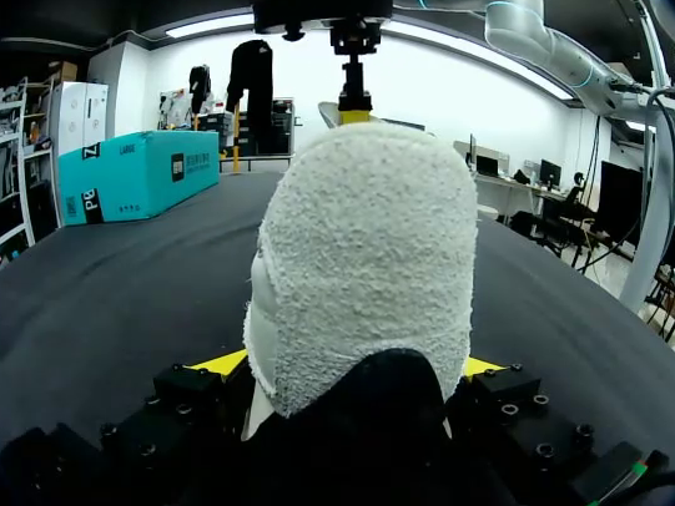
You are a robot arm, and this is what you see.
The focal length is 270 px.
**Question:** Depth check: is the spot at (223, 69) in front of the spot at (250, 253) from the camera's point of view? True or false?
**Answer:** False.

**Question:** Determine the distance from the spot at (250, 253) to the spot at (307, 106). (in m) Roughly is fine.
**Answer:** 3.1

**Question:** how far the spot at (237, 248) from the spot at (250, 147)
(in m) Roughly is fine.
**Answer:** 2.7

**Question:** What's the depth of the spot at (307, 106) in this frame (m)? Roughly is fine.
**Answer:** 2.8

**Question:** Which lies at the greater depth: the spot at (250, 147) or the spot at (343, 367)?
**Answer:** spot at (250, 147)

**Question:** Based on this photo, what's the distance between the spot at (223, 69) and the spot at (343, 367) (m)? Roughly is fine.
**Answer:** 3.7

